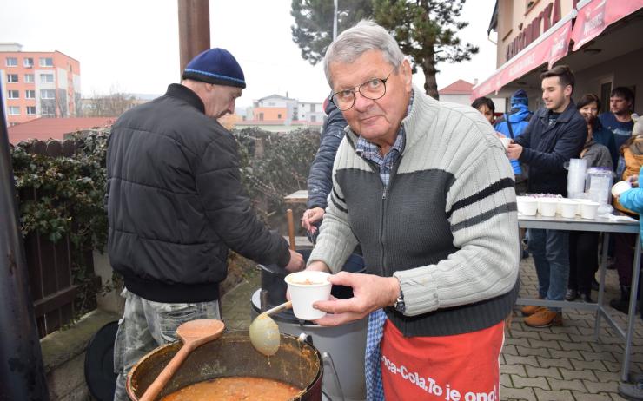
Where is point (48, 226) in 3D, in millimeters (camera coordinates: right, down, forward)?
(-1760, 171, 3027)

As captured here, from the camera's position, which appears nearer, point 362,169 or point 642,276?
point 362,169

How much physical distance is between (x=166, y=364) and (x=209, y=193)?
90 cm

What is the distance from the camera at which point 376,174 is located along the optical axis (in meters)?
1.73

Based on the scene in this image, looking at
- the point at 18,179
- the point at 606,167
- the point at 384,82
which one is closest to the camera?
the point at 384,82

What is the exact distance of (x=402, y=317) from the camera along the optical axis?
71.0 inches

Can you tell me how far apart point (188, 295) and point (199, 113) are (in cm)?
92

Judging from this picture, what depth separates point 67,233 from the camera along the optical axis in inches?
131

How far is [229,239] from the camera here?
92.7 inches

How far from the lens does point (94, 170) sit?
348 cm

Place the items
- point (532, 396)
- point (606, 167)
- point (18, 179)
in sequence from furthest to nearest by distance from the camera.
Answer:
point (606, 167), point (532, 396), point (18, 179)

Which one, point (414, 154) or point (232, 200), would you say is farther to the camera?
point (232, 200)

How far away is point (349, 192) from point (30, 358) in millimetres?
1167

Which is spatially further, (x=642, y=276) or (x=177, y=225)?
(x=642, y=276)

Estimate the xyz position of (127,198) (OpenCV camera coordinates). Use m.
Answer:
(-0.95, -0.01, 2.30)

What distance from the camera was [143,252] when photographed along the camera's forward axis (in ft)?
7.56

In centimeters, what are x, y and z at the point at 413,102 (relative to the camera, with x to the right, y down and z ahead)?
(32, -34, 163)

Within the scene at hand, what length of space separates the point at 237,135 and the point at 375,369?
4857 millimetres

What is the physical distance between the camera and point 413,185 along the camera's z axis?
5.17ft

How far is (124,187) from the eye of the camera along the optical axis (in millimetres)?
2316

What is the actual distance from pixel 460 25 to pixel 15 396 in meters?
20.6

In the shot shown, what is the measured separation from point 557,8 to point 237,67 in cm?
1294

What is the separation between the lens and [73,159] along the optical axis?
3.42 meters
